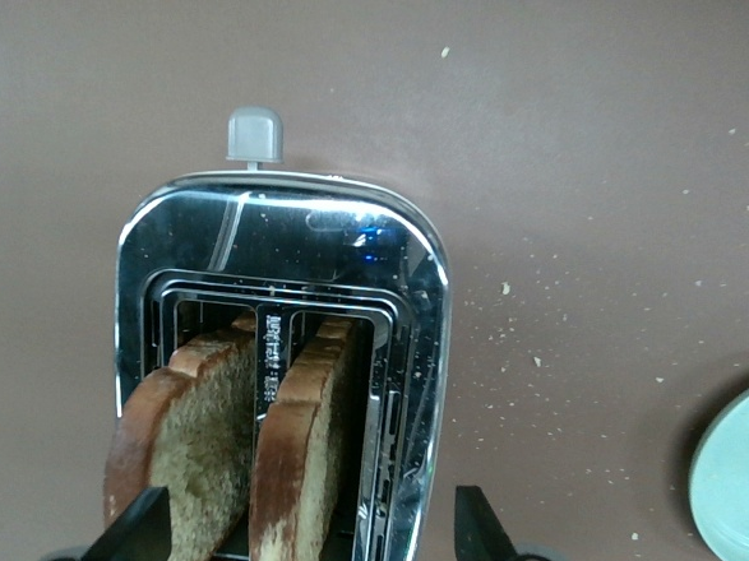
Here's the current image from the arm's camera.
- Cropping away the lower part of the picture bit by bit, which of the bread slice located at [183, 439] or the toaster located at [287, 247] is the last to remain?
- the toaster
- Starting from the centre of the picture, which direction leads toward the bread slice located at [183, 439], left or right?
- left
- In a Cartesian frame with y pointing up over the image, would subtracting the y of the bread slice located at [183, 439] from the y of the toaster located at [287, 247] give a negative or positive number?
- positive
